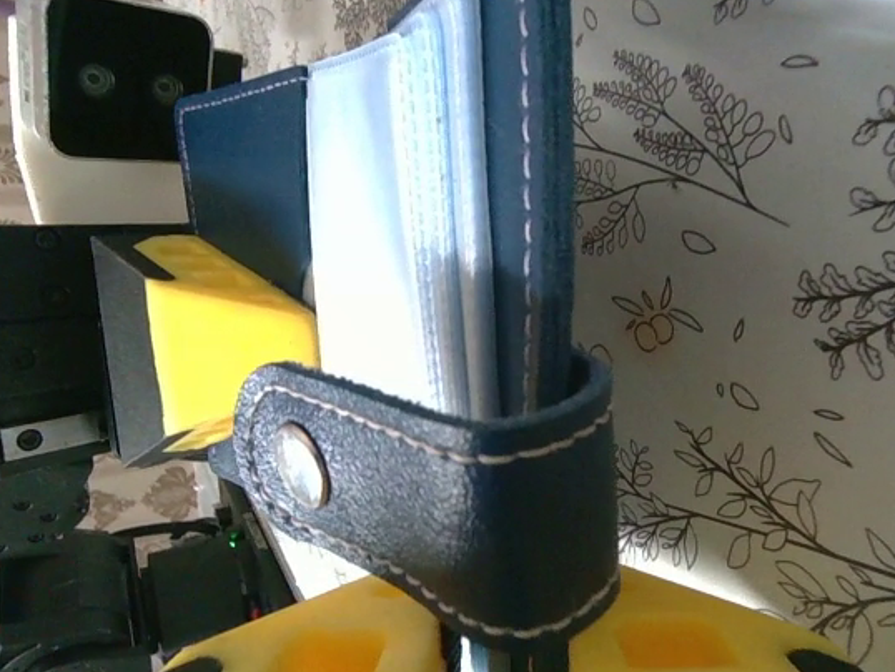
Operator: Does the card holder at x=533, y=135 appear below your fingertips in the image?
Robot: no
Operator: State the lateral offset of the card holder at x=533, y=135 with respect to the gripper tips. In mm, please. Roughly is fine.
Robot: 3 millimeters right
